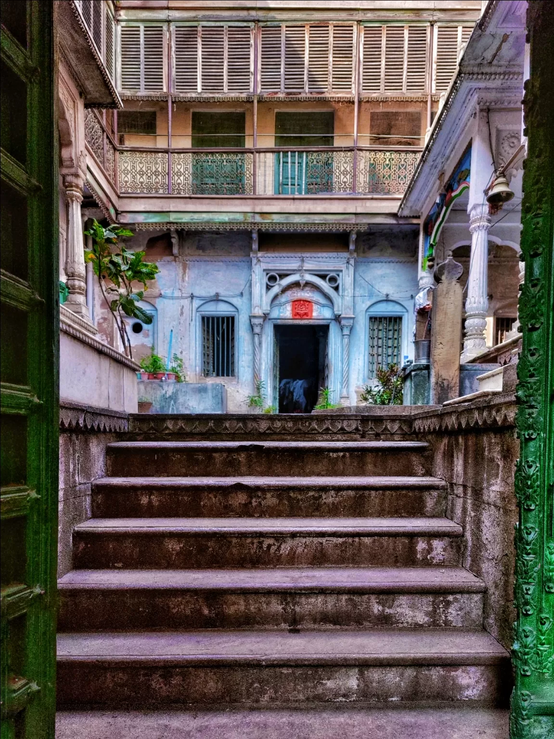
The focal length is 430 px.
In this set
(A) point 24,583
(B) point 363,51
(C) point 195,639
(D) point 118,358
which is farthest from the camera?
(B) point 363,51

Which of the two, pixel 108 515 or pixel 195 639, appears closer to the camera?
pixel 195 639

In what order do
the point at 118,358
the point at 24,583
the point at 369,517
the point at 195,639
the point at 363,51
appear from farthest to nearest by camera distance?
the point at 363,51
the point at 118,358
the point at 369,517
the point at 195,639
the point at 24,583

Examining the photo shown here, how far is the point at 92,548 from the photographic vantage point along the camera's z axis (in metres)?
2.34

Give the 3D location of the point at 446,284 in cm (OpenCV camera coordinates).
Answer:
(172, -87, 439)

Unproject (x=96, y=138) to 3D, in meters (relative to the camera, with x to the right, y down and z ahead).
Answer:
(-3.49, -4.47, 8.36)

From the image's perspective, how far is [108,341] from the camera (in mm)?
10094

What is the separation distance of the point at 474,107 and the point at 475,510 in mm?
6182

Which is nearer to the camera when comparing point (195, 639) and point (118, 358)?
point (195, 639)

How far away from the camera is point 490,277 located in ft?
34.8

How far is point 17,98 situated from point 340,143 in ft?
35.2

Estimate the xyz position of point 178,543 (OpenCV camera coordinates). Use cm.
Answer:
(-53, 94, 233)

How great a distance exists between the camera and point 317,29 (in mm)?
9727

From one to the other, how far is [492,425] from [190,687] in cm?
179

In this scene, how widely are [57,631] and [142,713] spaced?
1.89 ft

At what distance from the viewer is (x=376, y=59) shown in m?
9.73

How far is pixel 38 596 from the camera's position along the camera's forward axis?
53.7 inches

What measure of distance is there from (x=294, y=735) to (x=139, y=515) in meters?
1.38

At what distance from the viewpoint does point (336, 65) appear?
984 centimetres

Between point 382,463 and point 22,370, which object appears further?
point 382,463

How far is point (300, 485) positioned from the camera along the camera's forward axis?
2.59 meters

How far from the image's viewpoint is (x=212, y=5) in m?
9.58

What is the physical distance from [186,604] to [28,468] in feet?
3.83
